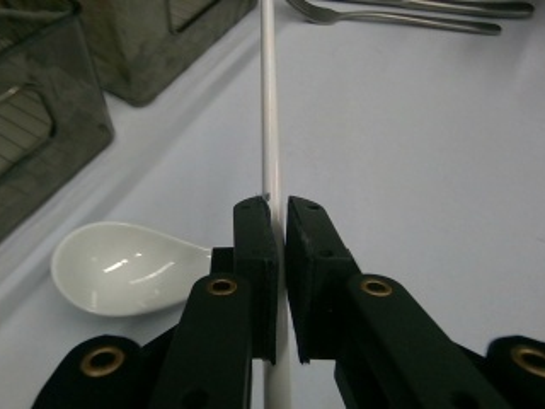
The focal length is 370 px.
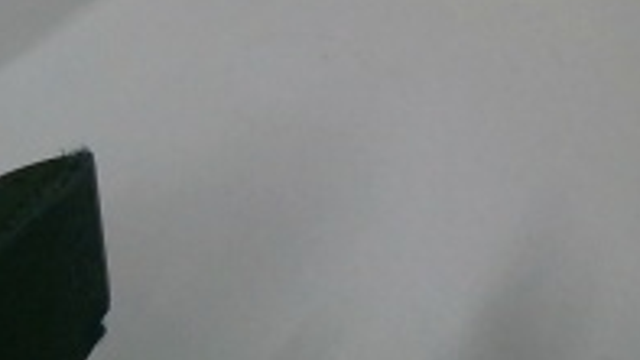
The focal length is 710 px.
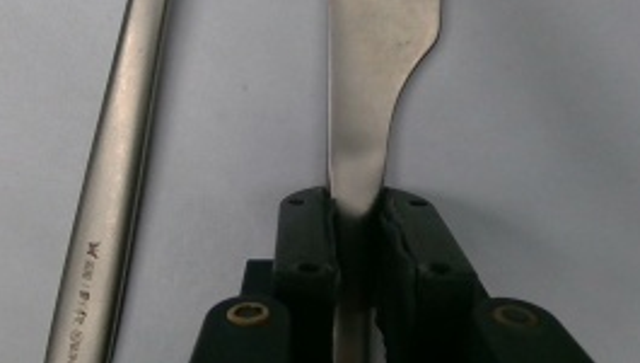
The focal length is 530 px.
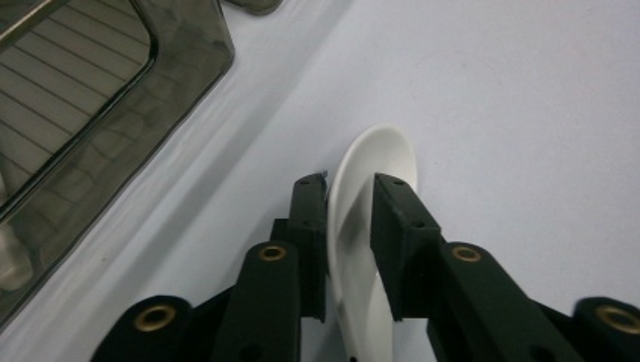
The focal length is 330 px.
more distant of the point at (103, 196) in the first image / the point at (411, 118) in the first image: the point at (411, 118) in the first image
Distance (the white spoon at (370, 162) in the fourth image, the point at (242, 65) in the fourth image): 83mm
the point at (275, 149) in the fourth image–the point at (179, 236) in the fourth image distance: 49mm
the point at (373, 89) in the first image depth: 260mm
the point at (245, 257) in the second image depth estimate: 157mm
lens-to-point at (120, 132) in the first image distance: 215mm
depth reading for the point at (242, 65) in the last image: 150mm
